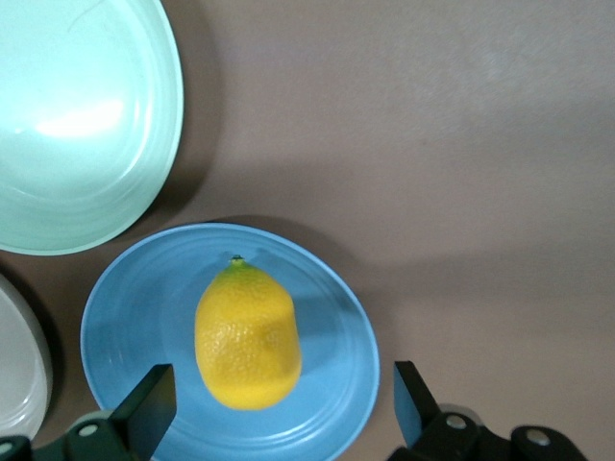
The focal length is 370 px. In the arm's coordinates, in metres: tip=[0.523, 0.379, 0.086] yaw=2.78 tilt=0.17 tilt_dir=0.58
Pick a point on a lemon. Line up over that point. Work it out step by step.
Lemon: at (247, 333)
Where the gripper would land: (297, 321)
Offset right in the picture: about -0.023 m
Offset up in the picture: about 0.003 m
Picture right, in the arm's axes = (cos(yaw), sin(yaw)) = (cos(2.78), sin(2.78)) = (-0.935, 0.354)
Picture up, in the arm's axes = (-sin(yaw), cos(yaw)) = (-0.354, -0.935)
Move = offset right * picture right + offset up * picture up = -0.023 * (-0.935, 0.354) + 0.003 * (-0.354, -0.935) = (0.020, -0.011) m
New position = tip + move = (0.523, 0.379) + (0.020, -0.011) = (0.543, 0.368) m
Distance to move = sqrt(0.020^2 + (-0.011)^2) = 0.023 m
Lined up before the move (within 0.02 m)? 0.023 >= 0.02, so no
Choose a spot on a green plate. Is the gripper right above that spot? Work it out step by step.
Green plate: at (76, 115)
Where the gripper would land: (297, 321)
Offset right in the picture: about -0.139 m
Offset up in the picture: about 0.112 m
Picture right, in the arm's axes = (cos(yaw), sin(yaw)) = (cos(2.78), sin(2.78)) = (-0.935, 0.354)
Picture up, in the arm's axes = (-sin(yaw), cos(yaw)) = (-0.354, -0.935)
Move = offset right * picture right + offset up * picture up = -0.139 * (-0.935, 0.354) + 0.112 * (-0.354, -0.935) = (0.090, -0.154) m
New position = tip + move = (0.523, 0.379) + (0.090, -0.154) = (0.613, 0.225) m
Distance to move = sqrt(0.090^2 + (-0.154)^2) = 0.178 m
Lined up (within 0.02 m)? 0.178 >= 0.02, so no
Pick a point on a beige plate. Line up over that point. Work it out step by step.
Beige plate: at (20, 375)
Where the gripper would land: (297, 321)
Offset right in the picture: about -0.216 m
Offset up in the picture: about -0.073 m
Picture right, in the arm's axes = (cos(yaw), sin(yaw)) = (cos(2.78), sin(2.78)) = (-0.935, 0.354)
Picture up, in the arm's axes = (-sin(yaw), cos(yaw)) = (-0.354, -0.935)
Move = offset right * picture right + offset up * picture up = -0.216 * (-0.935, 0.354) + (-0.073) * (-0.354, -0.935) = (0.228, -0.008) m
New position = tip + move = (0.523, 0.379) + (0.228, -0.008) = (0.751, 0.371) m
Distance to move = sqrt(0.228^2 + (-0.008)^2) = 0.228 m
Lined up before the move (within 0.02 m)? 0.228 >= 0.02, so no
